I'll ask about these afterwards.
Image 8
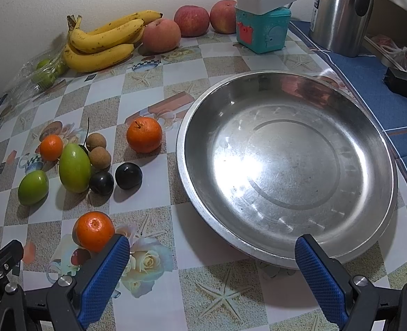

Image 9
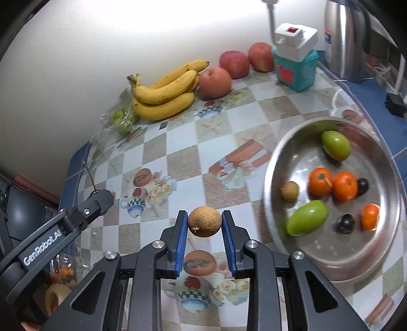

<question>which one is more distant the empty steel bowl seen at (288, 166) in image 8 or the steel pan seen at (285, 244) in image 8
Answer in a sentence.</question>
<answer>The empty steel bowl is further away.</answer>
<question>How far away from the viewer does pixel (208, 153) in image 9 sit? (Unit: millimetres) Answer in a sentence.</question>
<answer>It's about 264 mm away.</answer>
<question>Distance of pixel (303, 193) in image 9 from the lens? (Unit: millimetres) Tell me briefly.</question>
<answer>Depth: 181 mm.</answer>
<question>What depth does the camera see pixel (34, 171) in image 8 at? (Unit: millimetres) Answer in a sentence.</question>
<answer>Its depth is about 204 mm.</answer>
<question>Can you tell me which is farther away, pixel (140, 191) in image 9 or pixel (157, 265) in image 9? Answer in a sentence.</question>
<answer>The more distant is pixel (140, 191) in image 9.</answer>
